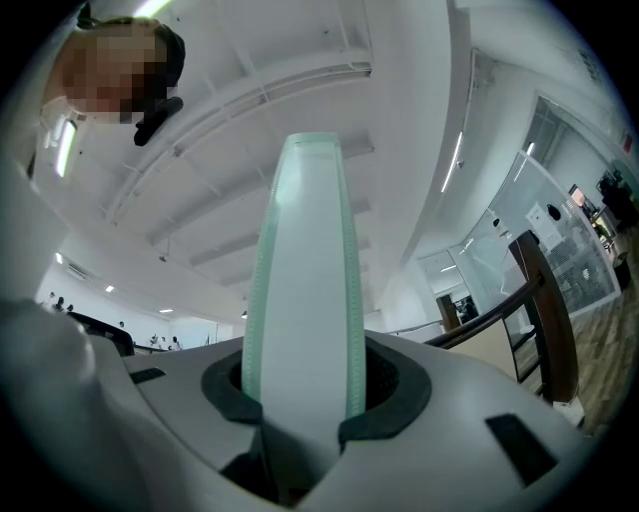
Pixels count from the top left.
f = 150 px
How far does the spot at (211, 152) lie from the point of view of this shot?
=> 1.74 meters
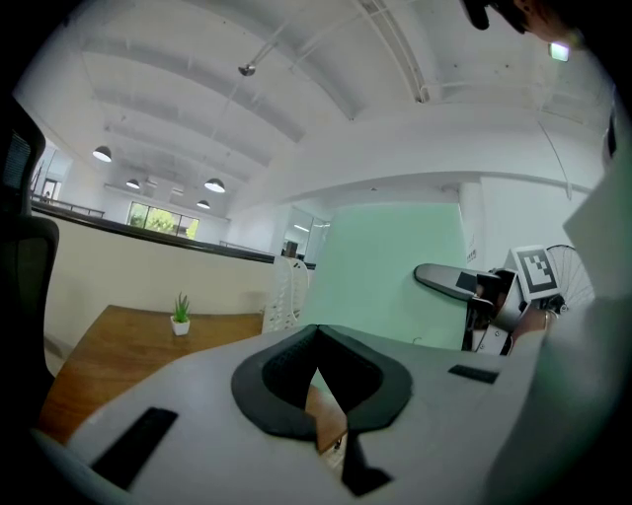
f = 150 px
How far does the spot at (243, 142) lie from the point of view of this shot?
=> 3.10 meters
